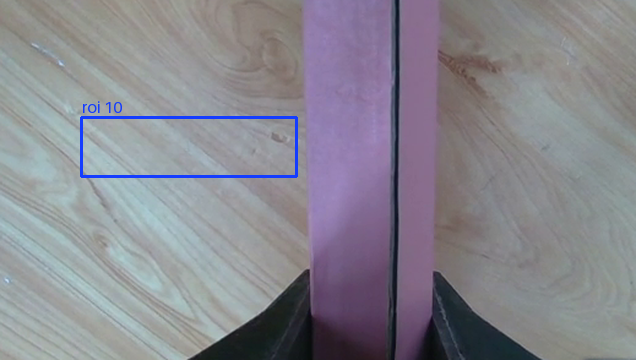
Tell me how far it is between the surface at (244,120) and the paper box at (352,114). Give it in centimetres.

9.2 centimeters

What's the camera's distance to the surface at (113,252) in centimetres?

19.8 centimeters

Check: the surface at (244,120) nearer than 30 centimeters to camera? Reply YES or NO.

YES

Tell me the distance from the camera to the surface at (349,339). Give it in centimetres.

10.4 centimeters

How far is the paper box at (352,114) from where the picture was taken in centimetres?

9.9 centimeters

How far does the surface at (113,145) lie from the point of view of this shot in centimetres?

19.3 centimeters

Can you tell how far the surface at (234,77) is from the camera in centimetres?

18.4 centimeters

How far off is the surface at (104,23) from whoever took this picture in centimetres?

18.9 centimeters

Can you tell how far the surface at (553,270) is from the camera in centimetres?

17.4 centimeters

